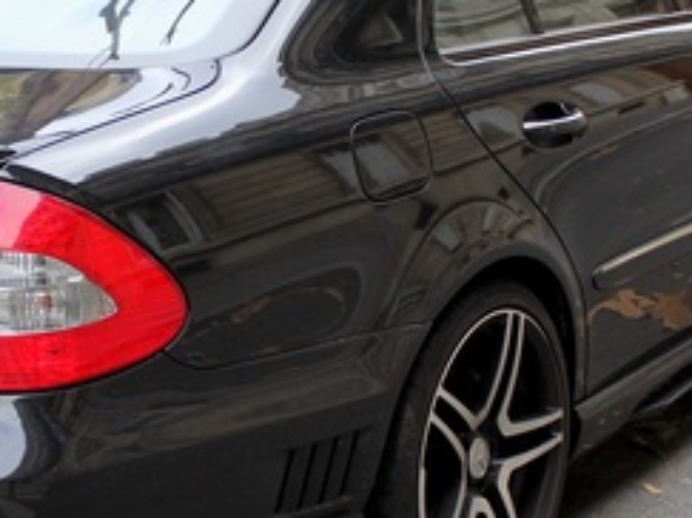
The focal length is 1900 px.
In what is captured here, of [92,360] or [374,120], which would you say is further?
[374,120]

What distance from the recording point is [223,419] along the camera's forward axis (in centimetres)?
309

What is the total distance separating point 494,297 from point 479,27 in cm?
56

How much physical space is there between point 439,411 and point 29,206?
110 cm

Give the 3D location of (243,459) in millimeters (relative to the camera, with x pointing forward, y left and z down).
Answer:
(3147, 170, 332)

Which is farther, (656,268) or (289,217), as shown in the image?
(656,268)

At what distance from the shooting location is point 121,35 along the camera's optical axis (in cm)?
348

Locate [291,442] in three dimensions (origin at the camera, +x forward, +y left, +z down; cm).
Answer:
(323, 9, 31)

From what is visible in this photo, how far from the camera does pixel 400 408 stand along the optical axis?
11.5 ft

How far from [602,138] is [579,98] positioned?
117 millimetres

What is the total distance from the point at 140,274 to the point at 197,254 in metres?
0.13

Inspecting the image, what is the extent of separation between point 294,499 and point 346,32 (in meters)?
0.87

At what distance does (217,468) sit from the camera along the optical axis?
310 cm

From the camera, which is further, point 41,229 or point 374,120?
point 374,120

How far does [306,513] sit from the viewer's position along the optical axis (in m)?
3.32

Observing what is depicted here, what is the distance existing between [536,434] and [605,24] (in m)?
0.94

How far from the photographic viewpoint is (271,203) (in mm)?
3204

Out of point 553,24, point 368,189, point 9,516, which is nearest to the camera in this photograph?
point 9,516

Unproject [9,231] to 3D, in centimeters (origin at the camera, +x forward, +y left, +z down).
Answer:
(287, 51, -4)

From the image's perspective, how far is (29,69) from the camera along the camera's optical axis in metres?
3.36

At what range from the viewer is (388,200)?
3437mm

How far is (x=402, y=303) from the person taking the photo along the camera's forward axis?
11.3ft

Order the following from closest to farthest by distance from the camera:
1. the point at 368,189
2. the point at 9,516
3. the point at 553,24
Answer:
the point at 9,516, the point at 368,189, the point at 553,24
